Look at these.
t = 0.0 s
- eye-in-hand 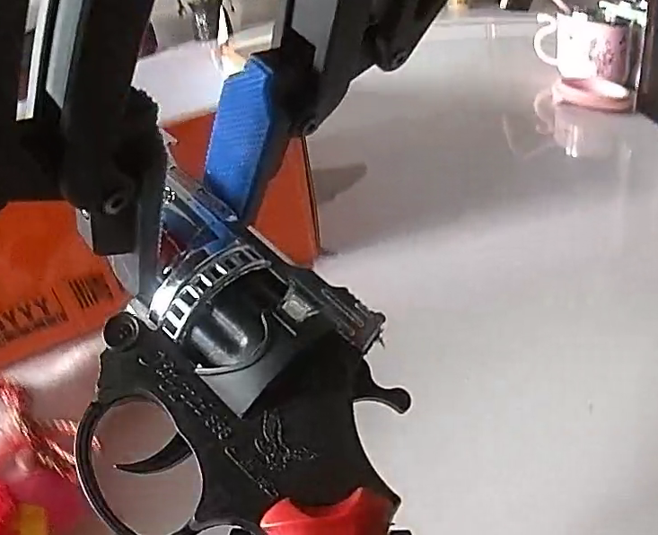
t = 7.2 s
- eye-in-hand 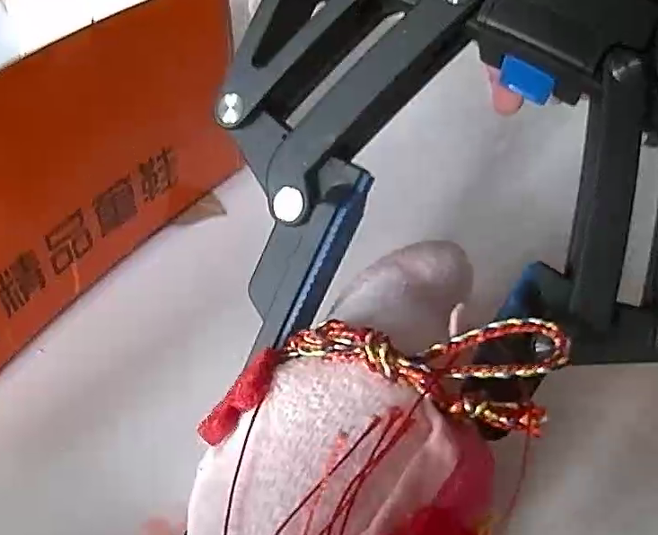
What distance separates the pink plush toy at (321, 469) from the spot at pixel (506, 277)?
16.7 centimetres
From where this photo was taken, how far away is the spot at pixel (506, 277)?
23.1 centimetres
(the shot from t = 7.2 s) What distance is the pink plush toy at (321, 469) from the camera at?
8.8 centimetres
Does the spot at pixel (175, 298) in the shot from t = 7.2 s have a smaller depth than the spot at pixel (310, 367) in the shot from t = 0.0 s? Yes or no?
no
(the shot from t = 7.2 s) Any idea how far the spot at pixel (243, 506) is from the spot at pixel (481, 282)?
16.7 centimetres
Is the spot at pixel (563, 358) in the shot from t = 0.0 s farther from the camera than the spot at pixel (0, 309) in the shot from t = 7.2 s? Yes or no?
yes
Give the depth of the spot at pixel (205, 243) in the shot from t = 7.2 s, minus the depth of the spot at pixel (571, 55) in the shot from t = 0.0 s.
-29.1 centimetres
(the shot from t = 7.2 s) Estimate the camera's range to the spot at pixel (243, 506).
8.6 centimetres
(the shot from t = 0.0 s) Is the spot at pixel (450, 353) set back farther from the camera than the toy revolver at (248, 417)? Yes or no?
yes
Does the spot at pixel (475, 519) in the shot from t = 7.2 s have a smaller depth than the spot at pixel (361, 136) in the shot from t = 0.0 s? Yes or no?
yes
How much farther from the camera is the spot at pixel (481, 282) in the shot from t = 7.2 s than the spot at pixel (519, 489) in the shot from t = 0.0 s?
3.7 centimetres
